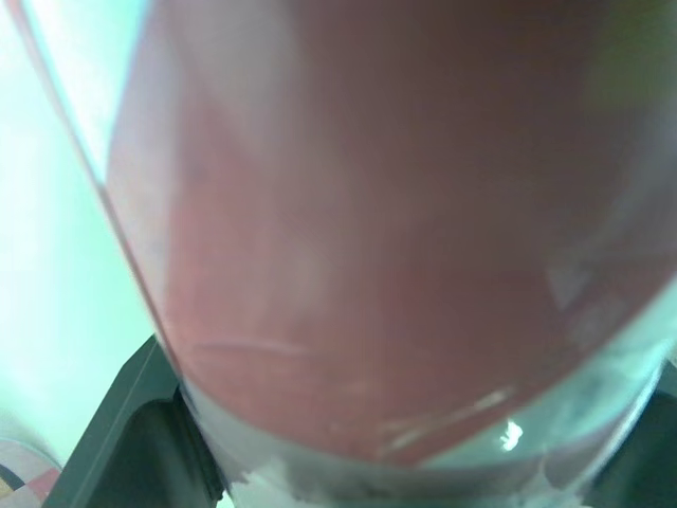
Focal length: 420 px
camera-to-point <150, 407> distance: 64 millimeters
estimated depth of point <232, 472>: 66 millimeters
point <424, 452> distance from viewpoint: 65 millimeters
point <120, 383> range from camera: 65 millimeters
distance between point <151, 410> and point <424, 452>: 43 millimeters
